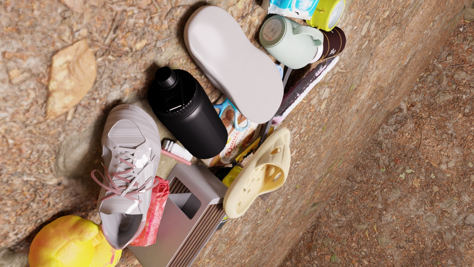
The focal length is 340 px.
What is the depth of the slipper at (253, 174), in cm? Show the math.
Edges: (289, 131), (225, 212)
Physical span across the view ≈ 23.1 cm
Span in the image = √((289 − 225)² + (212 − 131)²) = 103 px
Depth = focal length × physical span ÷ span in the image = 340 × 23.1 ÷ 103 = 76.3 cm
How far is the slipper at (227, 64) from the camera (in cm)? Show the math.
Edges: (191, 15), (277, 110)
Physical span across the view ≈ 22.7 cm
Span in the image = √((277 − 191)² + (110 − 15)²) = 128 px
Depth = focal length × physical span ÷ span in the image = 340 × 22.7 ÷ 128 = 60.3 cm
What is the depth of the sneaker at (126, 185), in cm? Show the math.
Edges: (144, 110), (107, 242)
Physical span across the view ≈ 20.6 cm
Span in the image = √((144 − 107)² + (242 − 110)²) = 137 px
Depth = focal length × physical span ÷ span in the image = 340 × 20.6 ÷ 137 = 51.1 cm
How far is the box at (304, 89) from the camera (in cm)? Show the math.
Edges: (337, 55), (272, 124)
Physical span across the view ≈ 23.3 cm
Span in the image = √((337 − 272)² + (124 − 55)²) = 95 px
Depth = focal length × physical span ÷ span in the image = 340 × 23.3 ÷ 95 = 83.4 cm
